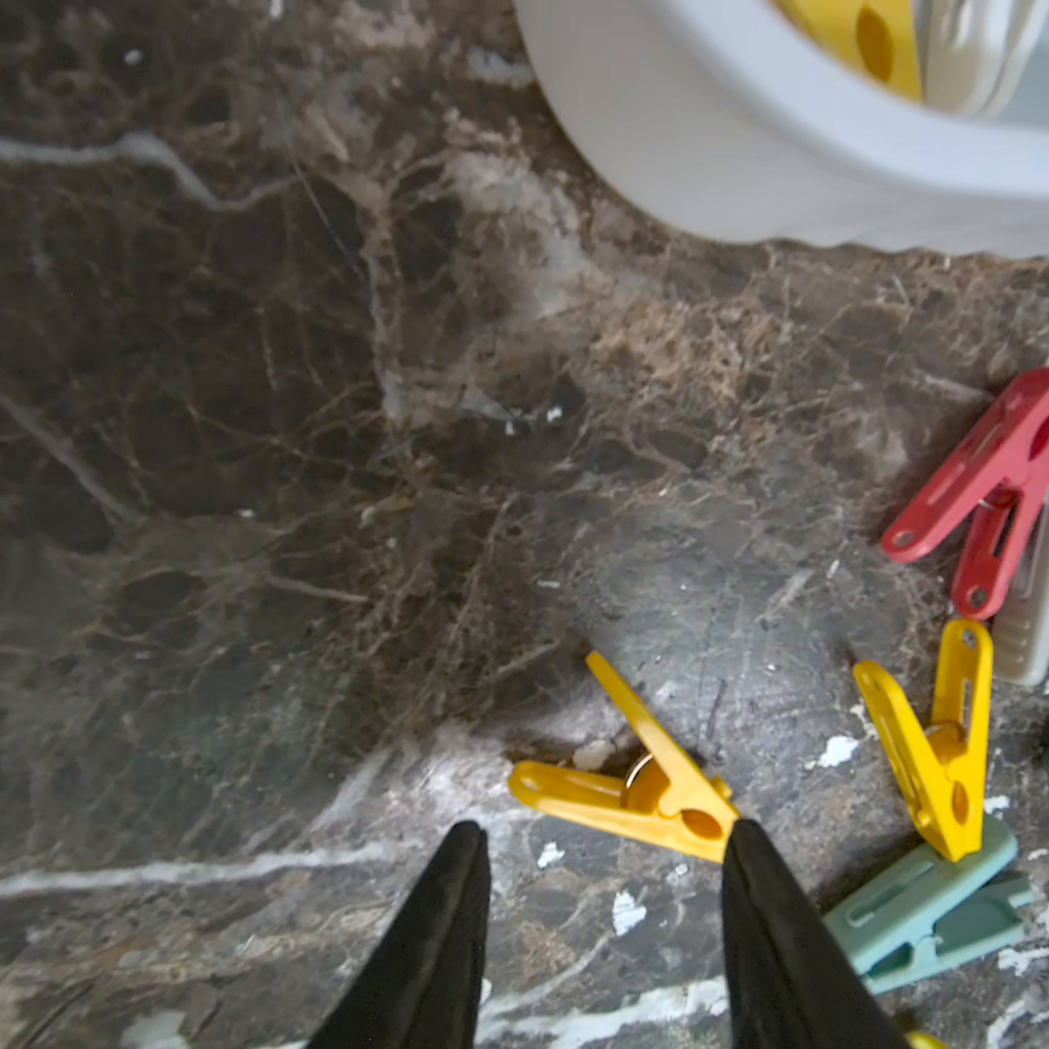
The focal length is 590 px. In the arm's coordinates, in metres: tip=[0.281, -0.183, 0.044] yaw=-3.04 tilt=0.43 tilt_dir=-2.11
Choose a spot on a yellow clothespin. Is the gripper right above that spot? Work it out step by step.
Yellow clothespin: pixel (666, 806)
Going straight down, the gripper lands at: (566, 762)
Gap right in the picture ~ 0.020 m
Gap up in the picture ~ -0.008 m
Picture right, in the arm's axes = (cos(yaw), sin(yaw)) = (cos(-3.04), sin(-3.04)) = (-0.995, -0.101)
Picture up, in the arm's axes = (-sin(yaw), cos(yaw)) = (0.101, -0.995)
Move = gap right * picture right + gap up * picture up = 0.020 * (-0.995, -0.101) + (-0.008) * (0.101, -0.995) = (-0.021, 0.006) m
Target = tip + move = (0.281, -0.183) + (-0.021, 0.006) = (0.260, -0.177) m
Length of the move = sqrt((-0.021)**2 + 0.006**2) = 0.022 m
Lined up (within 0.02 m)? 0.022 >= 0.02, so no
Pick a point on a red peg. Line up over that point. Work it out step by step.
Red peg: pixel (992, 475)
Going straight down, the gripper lands at: (566, 762)
Gap right in the picture ~ 0.095 m
Gap up in the picture ~ 0.056 m
Picture right, in the arm's axes = (cos(yaw), sin(yaw)) = (cos(-3.04), sin(-3.04)) = (-0.995, -0.101)
Picture up, in the arm's axes = (-sin(yaw), cos(yaw)) = (0.101, -0.995)
Move = gap right * picture right + gap up * picture up = 0.095 * (-0.995, -0.101) + 0.056 * (0.101, -0.995) = (-0.089, -0.065) m
Target = tip + move = (0.281, -0.183) + (-0.089, -0.065) = (0.192, -0.248) m
Length of the move = sqrt((-0.089)**2 + (-0.065)**2) = 0.110 m
Lined up before moving (within 0.02 m)? 0.110 >= 0.02, so no
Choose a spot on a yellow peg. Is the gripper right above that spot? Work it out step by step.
Yellow peg: pixel (934, 755)
Going straight down, the gripper lands at: (566, 762)
Gap right in the picture ~ 0.087 m
Gap up in the picture ~ -0.007 m
Picture right, in the arm's axes = (cos(yaw), sin(yaw)) = (cos(-3.04), sin(-3.04)) = (-0.995, -0.101)
Picture up, in the arm's axes = (-sin(yaw), cos(yaw)) = (0.101, -0.995)
Move = gap right * picture right + gap up * picture up = 0.087 * (-0.995, -0.101) + (-0.007) * (0.101, -0.995) = (-0.087, -0.002) m
Target = tip + move = (0.281, -0.183) + (-0.087, -0.002) = (0.194, -0.185) m
Length of the move = sqrt((-0.087)**2 + (-0.002)**2) = 0.087 m
Lined up (within 0.02 m)? 0.087 >= 0.02, so no
